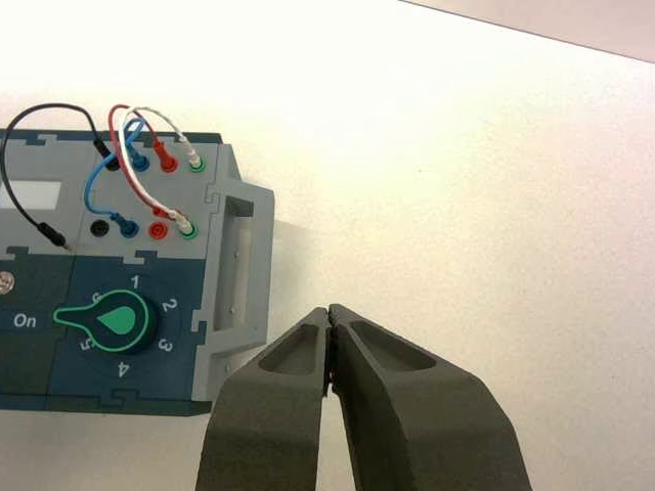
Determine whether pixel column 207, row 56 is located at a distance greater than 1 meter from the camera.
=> No
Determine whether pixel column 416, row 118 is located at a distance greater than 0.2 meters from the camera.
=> Yes
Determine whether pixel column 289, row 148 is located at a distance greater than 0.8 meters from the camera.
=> No
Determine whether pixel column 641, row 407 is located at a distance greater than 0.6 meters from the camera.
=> No
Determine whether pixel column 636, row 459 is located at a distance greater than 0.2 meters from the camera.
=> Yes
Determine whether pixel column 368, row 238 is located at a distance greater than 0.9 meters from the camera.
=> No
